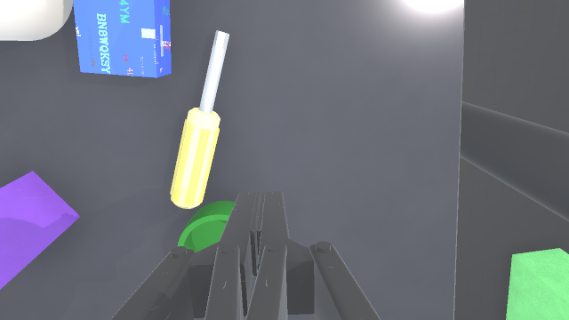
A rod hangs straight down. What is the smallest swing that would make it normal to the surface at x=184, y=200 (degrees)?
7°
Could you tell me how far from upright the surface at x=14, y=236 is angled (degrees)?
0°
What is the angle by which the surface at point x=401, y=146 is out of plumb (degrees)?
90°
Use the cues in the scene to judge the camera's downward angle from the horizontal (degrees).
71°
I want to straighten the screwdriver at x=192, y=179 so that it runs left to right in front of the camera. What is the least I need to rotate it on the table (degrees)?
74°
